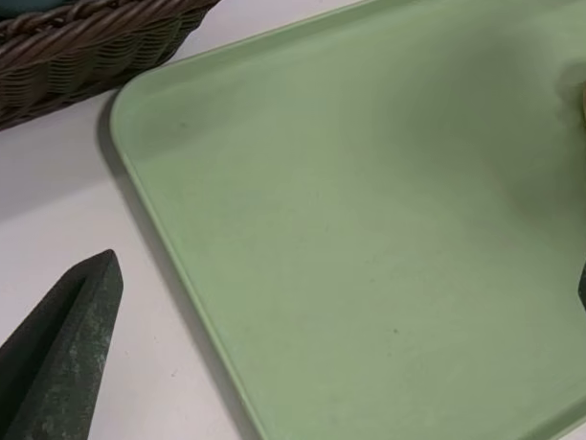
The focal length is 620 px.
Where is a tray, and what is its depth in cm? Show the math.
Pixel: (356, 149)
Edge pixels: (371, 0), (580, 421)
Size in the image = √((580 − 371)² + (421 − 0)²) = 470 px
True size ≈ 27.1 cm
Distance from the camera = focal length × true size / size in the image = 620 × 27.1 / 470 = 35.7 cm
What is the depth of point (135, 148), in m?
0.33
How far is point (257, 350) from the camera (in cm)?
30.5
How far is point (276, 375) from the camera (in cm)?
30.4
